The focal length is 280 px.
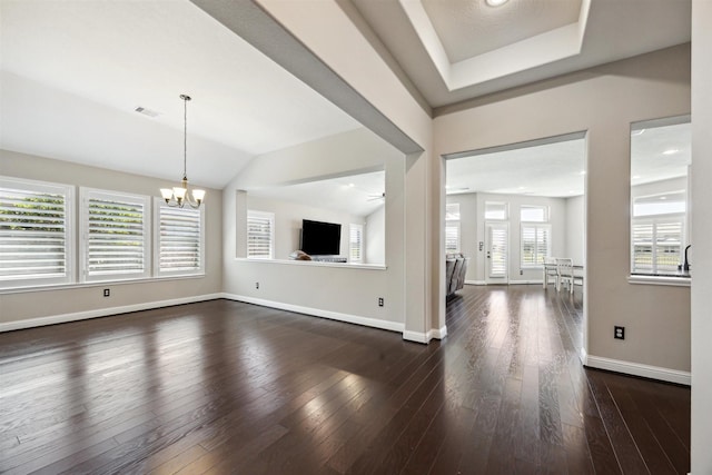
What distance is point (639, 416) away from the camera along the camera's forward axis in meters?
1.97

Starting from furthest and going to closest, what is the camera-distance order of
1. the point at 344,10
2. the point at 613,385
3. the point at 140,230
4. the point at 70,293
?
the point at 140,230 → the point at 70,293 → the point at 613,385 → the point at 344,10

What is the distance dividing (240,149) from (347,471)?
5.12 meters

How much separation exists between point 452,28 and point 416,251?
2.28 metres

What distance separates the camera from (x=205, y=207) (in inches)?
230

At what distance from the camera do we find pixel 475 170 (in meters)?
6.16

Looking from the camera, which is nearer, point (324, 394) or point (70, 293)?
point (324, 394)

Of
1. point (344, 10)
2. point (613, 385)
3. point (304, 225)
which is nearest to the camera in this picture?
point (344, 10)

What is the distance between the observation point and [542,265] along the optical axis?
8727mm

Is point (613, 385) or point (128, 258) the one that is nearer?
point (613, 385)

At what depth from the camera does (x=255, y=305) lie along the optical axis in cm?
542

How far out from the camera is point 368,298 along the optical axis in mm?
4082

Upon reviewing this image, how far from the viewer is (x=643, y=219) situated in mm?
7012

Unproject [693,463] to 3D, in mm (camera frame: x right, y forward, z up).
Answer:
(1561, 1300, -1044)

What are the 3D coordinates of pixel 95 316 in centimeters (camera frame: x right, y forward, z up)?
(-409, 440, -124)

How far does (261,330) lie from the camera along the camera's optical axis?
12.7 feet

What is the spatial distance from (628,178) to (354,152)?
307cm

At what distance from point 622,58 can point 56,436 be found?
528 centimetres

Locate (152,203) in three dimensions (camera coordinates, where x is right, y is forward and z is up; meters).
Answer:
(-3.71, 5.14, 0.63)

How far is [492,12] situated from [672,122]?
194 centimetres

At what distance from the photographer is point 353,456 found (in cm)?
160

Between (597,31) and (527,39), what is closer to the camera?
(597,31)

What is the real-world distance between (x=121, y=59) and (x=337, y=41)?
7.57ft
